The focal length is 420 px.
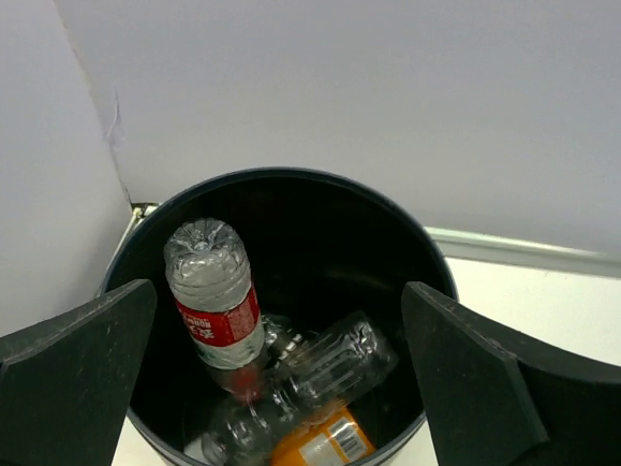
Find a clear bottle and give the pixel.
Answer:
[333, 362]

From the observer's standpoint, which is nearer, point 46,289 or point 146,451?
point 146,451

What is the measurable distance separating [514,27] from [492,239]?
0.321m

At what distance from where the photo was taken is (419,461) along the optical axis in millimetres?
446

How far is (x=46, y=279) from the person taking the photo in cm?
49.3

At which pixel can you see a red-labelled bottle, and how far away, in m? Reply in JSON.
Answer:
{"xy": [212, 305], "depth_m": 0.295}

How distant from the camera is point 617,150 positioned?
50.9 cm

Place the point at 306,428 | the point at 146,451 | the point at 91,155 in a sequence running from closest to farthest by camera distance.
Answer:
the point at 306,428
the point at 146,451
the point at 91,155

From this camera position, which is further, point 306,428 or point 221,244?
point 306,428

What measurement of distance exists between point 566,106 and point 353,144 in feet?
0.799

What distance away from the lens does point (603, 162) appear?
52.4 centimetres

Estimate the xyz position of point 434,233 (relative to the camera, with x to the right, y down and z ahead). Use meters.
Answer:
(0.191, 0.001, 0.652)

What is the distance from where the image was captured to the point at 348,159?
1.877ft

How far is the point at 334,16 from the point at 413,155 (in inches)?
7.94

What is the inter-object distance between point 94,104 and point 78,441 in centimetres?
55.8

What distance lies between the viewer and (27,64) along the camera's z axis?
16.60 inches

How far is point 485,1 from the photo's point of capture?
16.08 inches

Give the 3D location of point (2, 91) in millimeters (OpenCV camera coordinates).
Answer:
(-298, -137, 393)

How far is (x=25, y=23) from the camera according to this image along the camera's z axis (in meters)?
0.412
